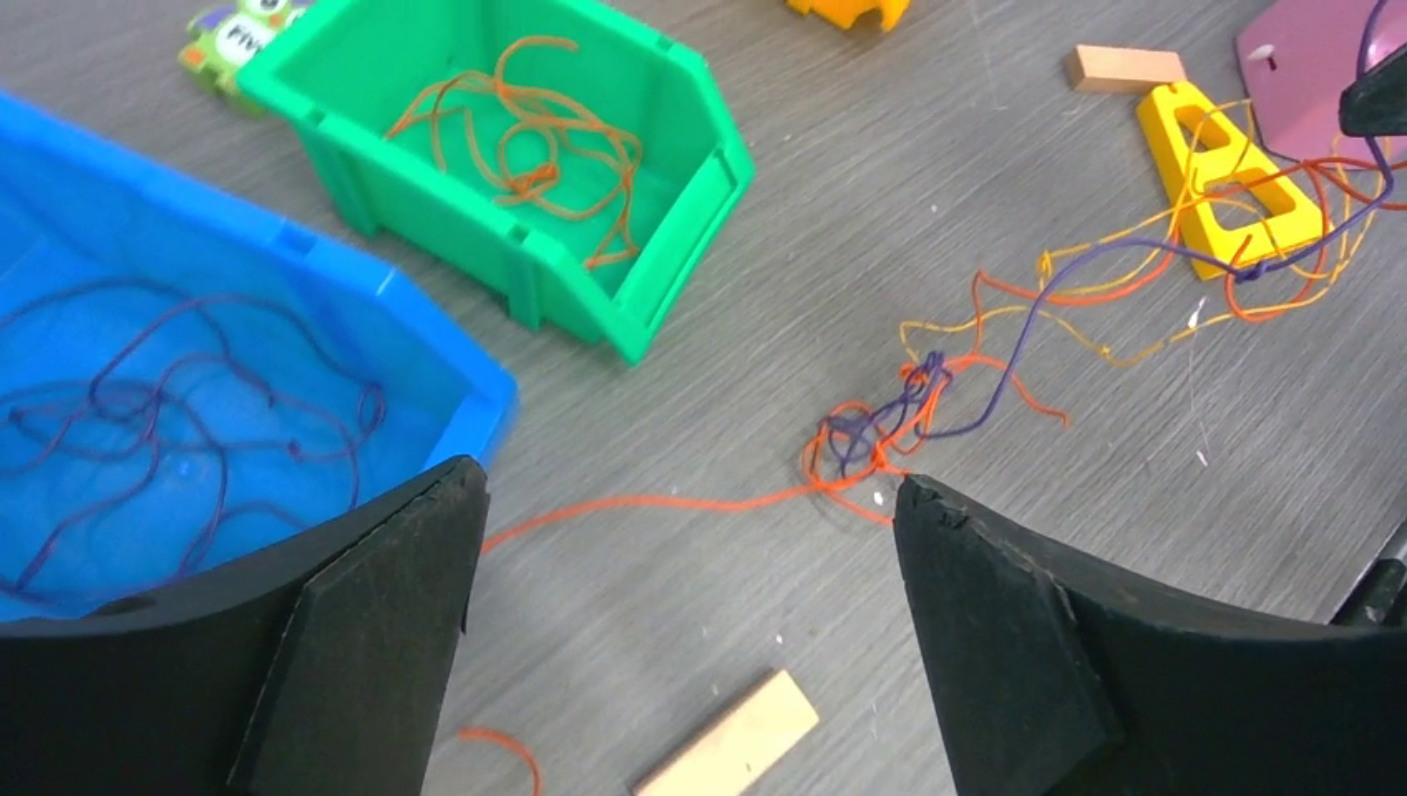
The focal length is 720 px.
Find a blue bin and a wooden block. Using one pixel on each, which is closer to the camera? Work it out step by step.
Blue bin: pixel (241, 380), depth ≈ 30.0 cm
Wooden block: pixel (1110, 70), depth ≈ 44.7 cm
Depths: 30.0 < 44.7
Answer: blue bin
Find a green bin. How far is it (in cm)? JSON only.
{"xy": [344, 70], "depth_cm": 29.8}
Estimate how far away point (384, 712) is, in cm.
10.2
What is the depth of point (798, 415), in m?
0.344
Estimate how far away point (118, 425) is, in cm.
28.6
